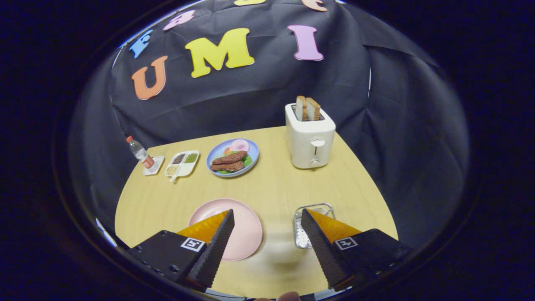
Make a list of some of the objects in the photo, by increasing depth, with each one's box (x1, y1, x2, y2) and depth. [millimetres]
- pink plate: [189, 198, 262, 261], 257 mm
- white toaster: [285, 103, 336, 168], 346 mm
- bread slice: [306, 97, 321, 121], 380 mm
- bread slice: [295, 95, 307, 121], 389 mm
- grilled meat: [210, 161, 245, 172], 415 mm
- grilled meat: [212, 150, 247, 165], 439 mm
- white divided sauce dish: [165, 150, 200, 177], 442 mm
- blue plate: [206, 138, 259, 178], 502 mm

